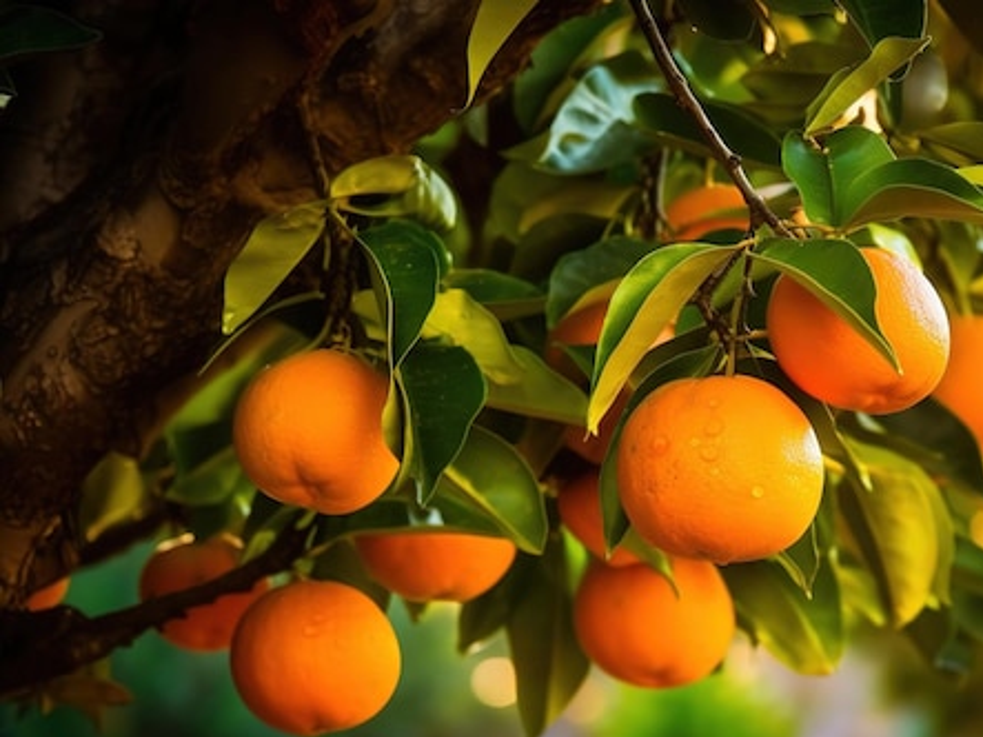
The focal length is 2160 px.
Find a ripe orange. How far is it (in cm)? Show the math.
Location: (720, 469)
Opposite edges: (615, 453), (824, 482)
Apparent size = √((824 - 615)² + (482 - 453)²) = 211 px
True size ≈ 6.8 cm
Depth = focal length × true size / apparent size = 2160 × 6.8 / 211 = 69.6 cm
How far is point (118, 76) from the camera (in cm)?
89.2
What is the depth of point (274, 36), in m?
0.757
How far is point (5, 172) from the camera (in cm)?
87.8
